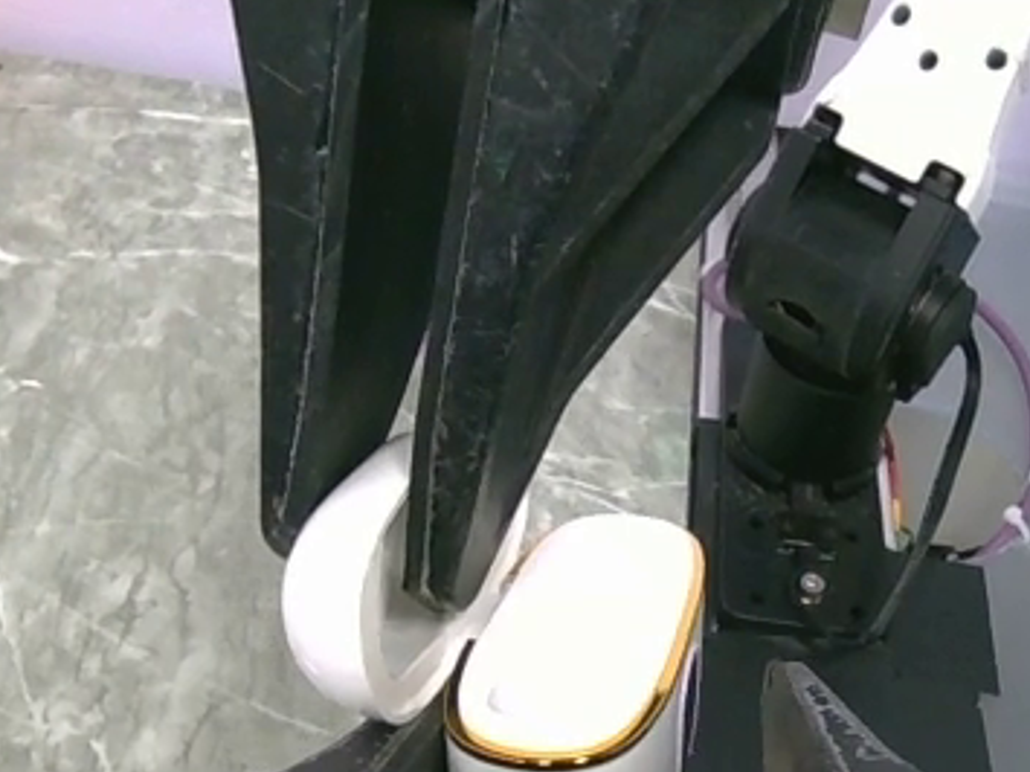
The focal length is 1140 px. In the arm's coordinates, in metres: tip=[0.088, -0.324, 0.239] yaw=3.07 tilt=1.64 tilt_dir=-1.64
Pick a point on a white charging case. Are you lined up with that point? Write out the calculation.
White charging case: pixel (575, 747)
Spot straight below the gripper: (627, 685)
Offset right in the image ≈ -0.007 m
Offset up in the image ≈ -0.029 m
Image right, in the arm's axes = (cos(yaw), sin(yaw)) = (cos(3.07), sin(3.07)) = (-0.997, 0.072)
Image up, in the arm's axes = (-sin(yaw), cos(yaw)) = (-0.072, -0.997)
Move = offset right × image right + offset up × image up = -0.007 × (-0.997, 0.072) + (-0.029) × (-0.072, -0.997) = (0.009, 0.028) m
New position = tip + move = (0.088, -0.324) + (0.009, 0.028) = (0.097, -0.296) m
Length of the move = √(0.009² + 0.028²) = 0.029 m
Lined up (within 0.02 m)? 0.029 ≥ 0.02, so no
